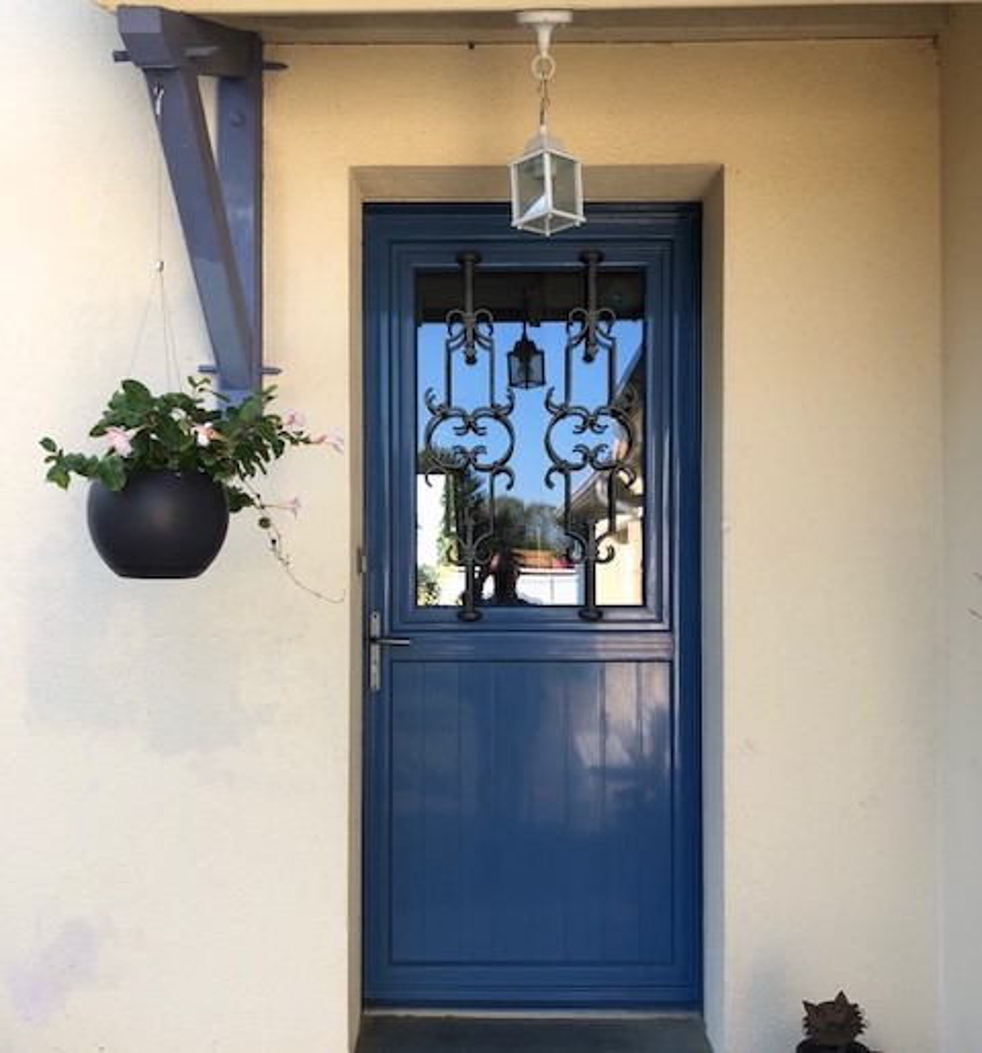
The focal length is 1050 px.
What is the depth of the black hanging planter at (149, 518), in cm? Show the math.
Endpoints: (86, 523), (228, 523)
Actual size: about 29.6 cm
Size in the image = 228 - 86 = 142 px
Distance = focal length * actual size / size in the image = 1050 * 29.6 / 142 = 218.9 cm
